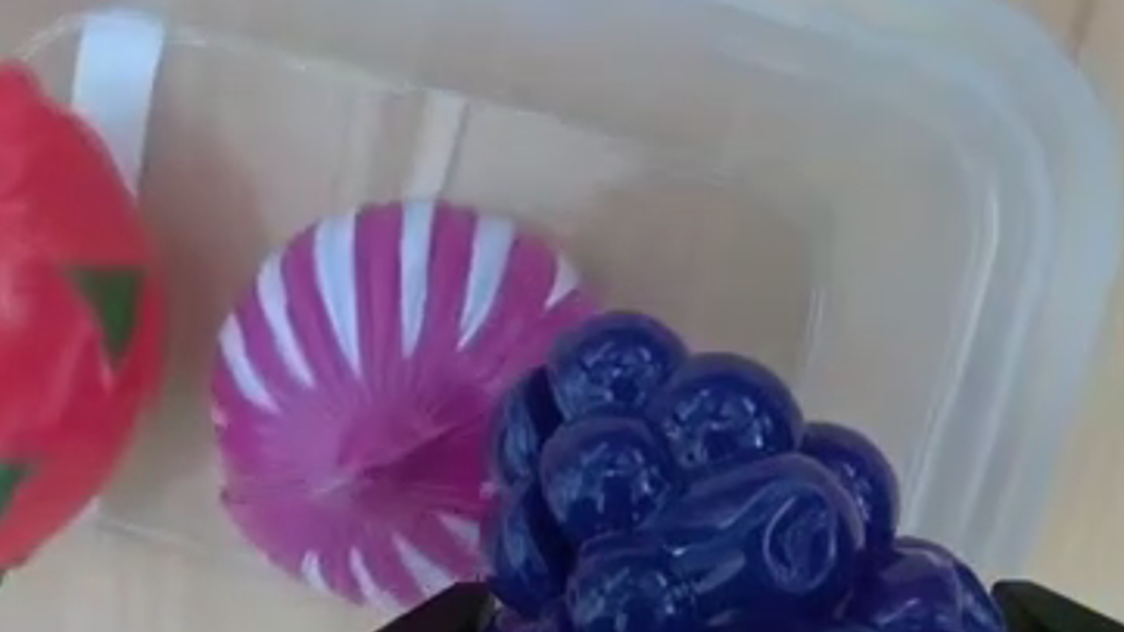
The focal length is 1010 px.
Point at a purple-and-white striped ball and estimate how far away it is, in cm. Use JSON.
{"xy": [415, 297], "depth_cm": 12.0}
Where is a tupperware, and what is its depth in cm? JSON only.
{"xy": [789, 129], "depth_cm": 15.4}
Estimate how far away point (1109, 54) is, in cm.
15.0
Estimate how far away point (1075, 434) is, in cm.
16.3
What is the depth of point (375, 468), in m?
0.124
